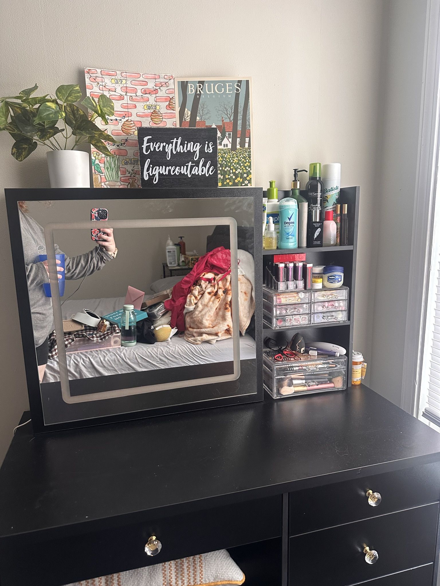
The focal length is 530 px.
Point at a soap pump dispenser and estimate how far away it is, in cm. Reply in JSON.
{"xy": [300, 208], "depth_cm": 131.0}
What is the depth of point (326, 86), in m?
1.389
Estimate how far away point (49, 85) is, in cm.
121.5
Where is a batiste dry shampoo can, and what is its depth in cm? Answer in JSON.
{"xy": [331, 186], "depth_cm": 132.4}
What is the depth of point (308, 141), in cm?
139.7
